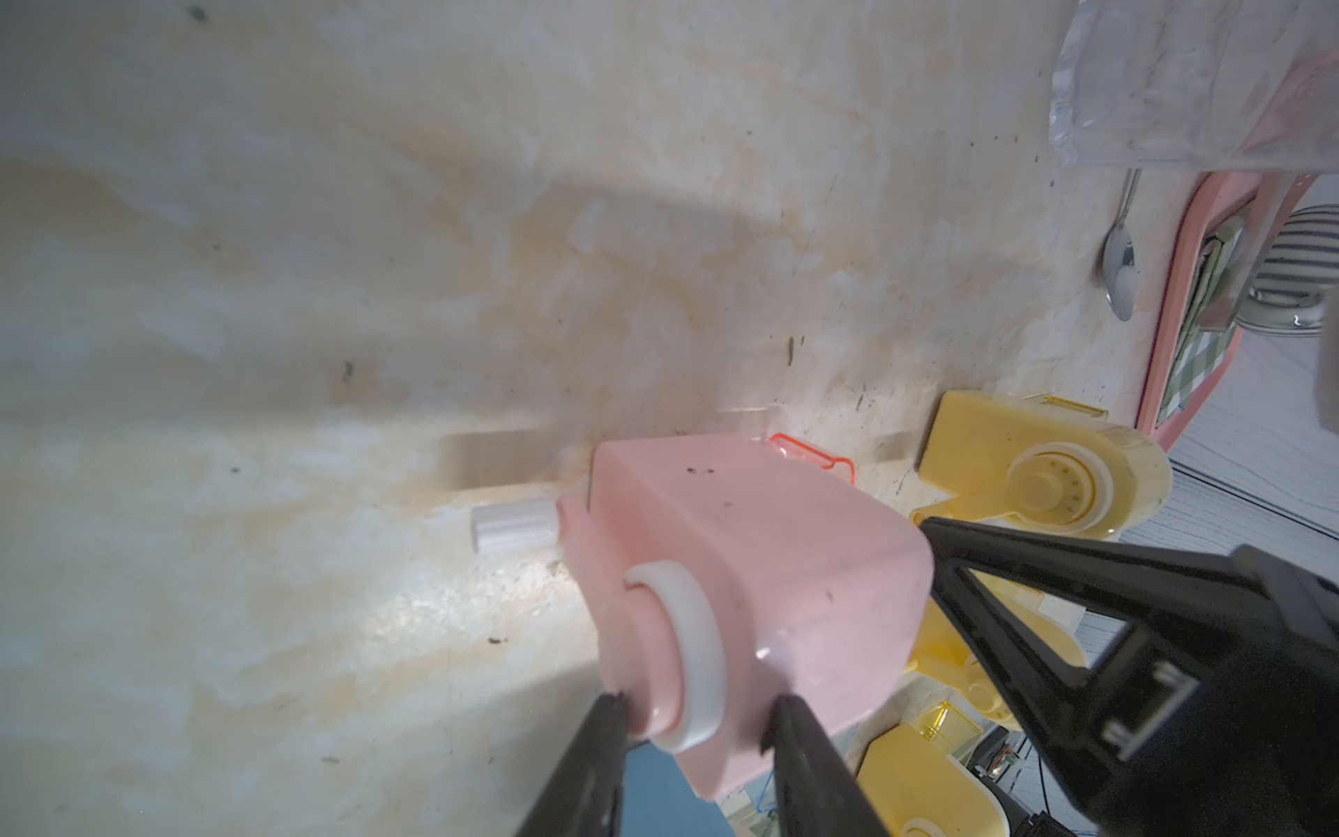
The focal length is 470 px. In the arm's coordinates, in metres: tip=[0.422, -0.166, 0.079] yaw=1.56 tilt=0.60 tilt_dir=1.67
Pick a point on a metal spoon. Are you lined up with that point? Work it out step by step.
Metal spoon: pixel (1118, 251)
Where the gripper would land if lowered straight down: (679, 698)
Error right in the picture ≈ 0.353 m
Error up in the picture ≈ 0.066 m
Picture right, in the arm's axes = (cos(yaw), sin(yaw)) = (cos(1.56), sin(1.56)) = (0.011, 1.000)
Picture up, in the arm's axes = (-sin(yaw), cos(yaw)) = (-1.000, 0.011)
Move = error right × picture right + error up × picture up = 0.353 × (0.011, 1.000) + 0.066 × (-1.000, 0.011) = (-0.062, 0.354) m
Goal = tip + move = (0.422, -0.166) + (-0.062, 0.354) = (0.360, 0.188) m
Length of the move = √((-0.062)² + 0.354²) = 0.359 m
Lined up (within 0.02 m)? 0.359 ≥ 0.02, so no
